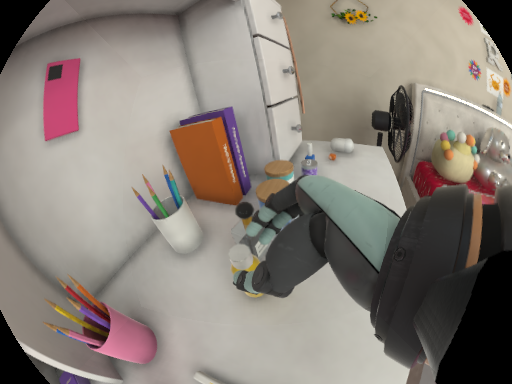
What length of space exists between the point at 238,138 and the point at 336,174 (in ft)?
0.886

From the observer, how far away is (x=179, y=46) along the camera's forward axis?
0.308 meters

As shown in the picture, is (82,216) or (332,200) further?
(82,216)

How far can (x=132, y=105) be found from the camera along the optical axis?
10.31 inches

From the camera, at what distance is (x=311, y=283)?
0.209 metres

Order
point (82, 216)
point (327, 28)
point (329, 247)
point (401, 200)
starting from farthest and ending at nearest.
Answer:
1. point (327, 28)
2. point (401, 200)
3. point (82, 216)
4. point (329, 247)

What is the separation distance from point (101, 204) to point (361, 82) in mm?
1492

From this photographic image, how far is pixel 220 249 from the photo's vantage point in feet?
0.958

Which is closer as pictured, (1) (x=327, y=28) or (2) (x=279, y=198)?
(2) (x=279, y=198)

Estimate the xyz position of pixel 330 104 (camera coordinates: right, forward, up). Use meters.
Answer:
(0.575, 1.103, 0.675)

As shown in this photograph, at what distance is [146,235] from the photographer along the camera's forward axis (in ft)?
1.120

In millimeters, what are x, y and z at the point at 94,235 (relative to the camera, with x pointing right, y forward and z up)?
(-325, 223, -88)

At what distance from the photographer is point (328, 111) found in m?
1.144

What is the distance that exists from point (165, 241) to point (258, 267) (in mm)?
311

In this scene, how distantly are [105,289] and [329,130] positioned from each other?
1.549 m

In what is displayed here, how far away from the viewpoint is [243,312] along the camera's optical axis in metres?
0.191

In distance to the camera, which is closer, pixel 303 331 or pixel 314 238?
pixel 314 238

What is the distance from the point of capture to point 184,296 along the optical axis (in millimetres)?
219

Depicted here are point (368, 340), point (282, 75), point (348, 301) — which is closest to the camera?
point (368, 340)

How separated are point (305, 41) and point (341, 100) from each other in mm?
536

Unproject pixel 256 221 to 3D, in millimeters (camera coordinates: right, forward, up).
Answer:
(1, 173, -30)

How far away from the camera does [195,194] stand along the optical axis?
1.432 ft

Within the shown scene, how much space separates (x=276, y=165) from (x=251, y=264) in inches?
9.53
